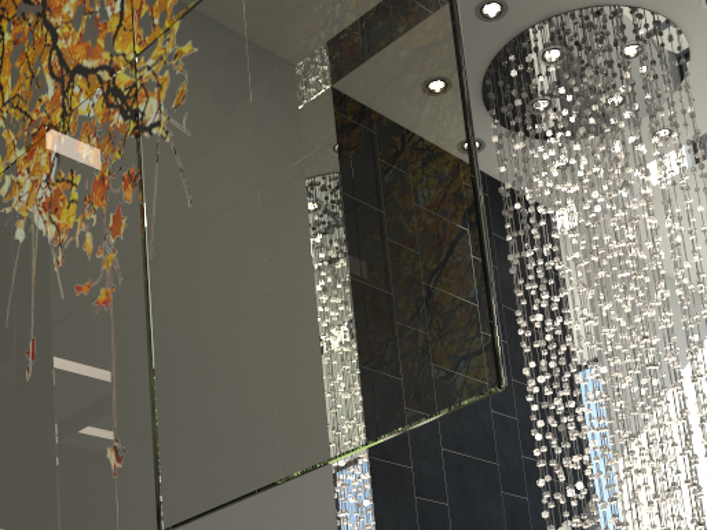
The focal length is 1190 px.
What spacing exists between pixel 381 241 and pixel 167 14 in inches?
19.3

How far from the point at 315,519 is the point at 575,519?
1395mm

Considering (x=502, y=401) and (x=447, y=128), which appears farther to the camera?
(x=502, y=401)

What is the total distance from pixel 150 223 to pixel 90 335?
0.15 m

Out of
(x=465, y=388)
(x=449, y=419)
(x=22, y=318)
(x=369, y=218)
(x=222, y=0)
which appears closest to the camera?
(x=465, y=388)

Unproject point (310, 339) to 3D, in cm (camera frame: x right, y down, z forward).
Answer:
(-4, 7, 112)

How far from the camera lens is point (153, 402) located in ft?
4.18

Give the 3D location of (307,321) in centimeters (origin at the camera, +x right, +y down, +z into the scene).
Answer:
(-4, 5, 113)

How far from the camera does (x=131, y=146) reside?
1429 millimetres

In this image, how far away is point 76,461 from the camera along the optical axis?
1351 millimetres

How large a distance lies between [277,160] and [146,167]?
23 cm

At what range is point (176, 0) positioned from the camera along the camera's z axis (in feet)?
4.70

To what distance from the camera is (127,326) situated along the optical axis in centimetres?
134

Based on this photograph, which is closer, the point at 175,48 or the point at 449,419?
the point at 175,48

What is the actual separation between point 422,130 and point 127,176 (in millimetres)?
458

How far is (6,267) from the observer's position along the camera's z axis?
1.58 m

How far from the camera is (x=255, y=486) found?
1.12 m

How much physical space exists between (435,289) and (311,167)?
22cm

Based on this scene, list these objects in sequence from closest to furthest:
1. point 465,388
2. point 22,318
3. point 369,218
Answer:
1. point 465,388
2. point 369,218
3. point 22,318

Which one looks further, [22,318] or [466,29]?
[466,29]

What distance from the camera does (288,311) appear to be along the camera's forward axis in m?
1.15

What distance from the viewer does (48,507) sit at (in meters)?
1.37

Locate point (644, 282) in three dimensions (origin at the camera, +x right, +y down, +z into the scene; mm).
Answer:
(1607, 93, 6656)
